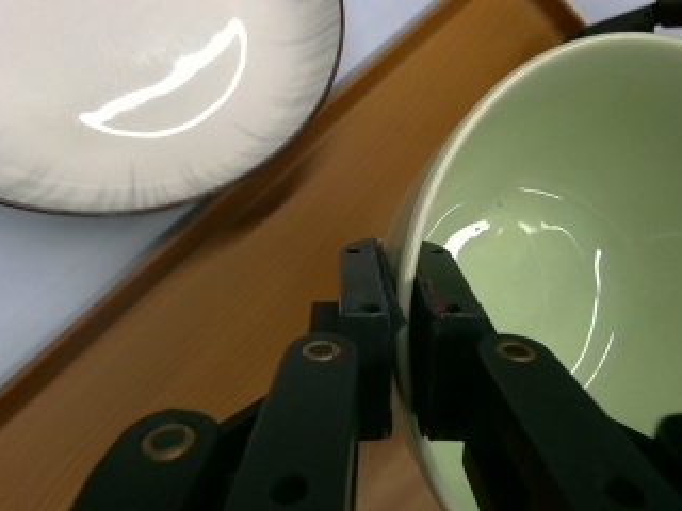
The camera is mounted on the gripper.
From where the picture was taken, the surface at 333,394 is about 6 cm away.
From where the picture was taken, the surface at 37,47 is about 18 cm away.
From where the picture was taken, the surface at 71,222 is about 17 cm away.
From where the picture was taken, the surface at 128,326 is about 17 cm away.
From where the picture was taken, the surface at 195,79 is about 19 cm away.
